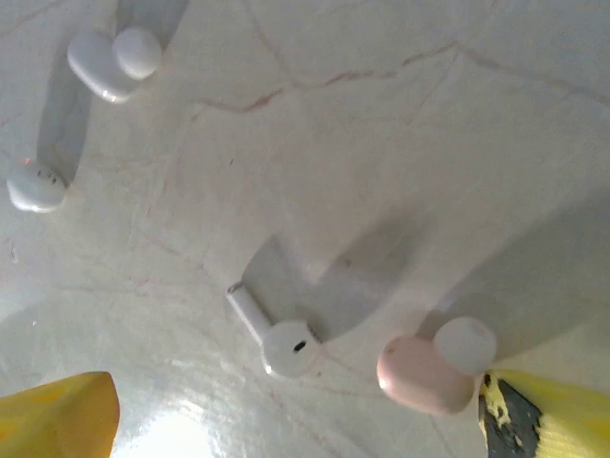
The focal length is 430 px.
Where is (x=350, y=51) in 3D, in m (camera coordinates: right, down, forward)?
(0.010, -0.038, 0.093)

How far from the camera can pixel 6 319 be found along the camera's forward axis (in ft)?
0.73

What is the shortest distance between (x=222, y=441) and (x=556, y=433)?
0.12 meters

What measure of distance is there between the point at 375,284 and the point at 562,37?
6.3 centimetres

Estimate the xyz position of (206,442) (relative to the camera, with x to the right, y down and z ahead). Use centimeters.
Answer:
(-3.8, 8.3, 16.4)

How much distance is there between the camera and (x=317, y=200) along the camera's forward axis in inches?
4.26

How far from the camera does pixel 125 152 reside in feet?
0.45

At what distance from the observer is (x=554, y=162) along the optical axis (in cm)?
8.1

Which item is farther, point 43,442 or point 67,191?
point 67,191

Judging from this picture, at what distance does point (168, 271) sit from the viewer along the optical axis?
0.14 metres

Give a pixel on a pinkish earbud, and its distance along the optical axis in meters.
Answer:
(426, 368), 0.098 meters

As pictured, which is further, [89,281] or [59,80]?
[89,281]

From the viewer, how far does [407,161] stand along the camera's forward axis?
0.09 metres

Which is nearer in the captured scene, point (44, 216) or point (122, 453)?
point (44, 216)

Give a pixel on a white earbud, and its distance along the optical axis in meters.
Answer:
(279,340), 0.115 meters

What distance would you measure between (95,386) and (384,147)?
0.256 ft

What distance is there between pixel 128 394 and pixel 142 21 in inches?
5.81

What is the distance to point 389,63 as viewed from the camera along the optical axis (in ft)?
0.29

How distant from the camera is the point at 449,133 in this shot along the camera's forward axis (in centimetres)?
8.9
